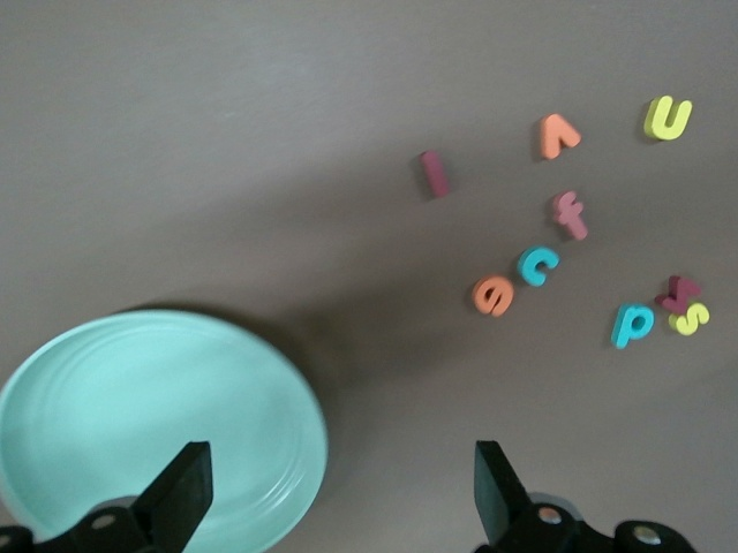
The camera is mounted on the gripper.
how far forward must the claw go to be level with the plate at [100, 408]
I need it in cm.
11.6
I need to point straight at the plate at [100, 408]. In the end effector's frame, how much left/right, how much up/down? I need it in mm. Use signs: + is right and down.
(-163, 29)
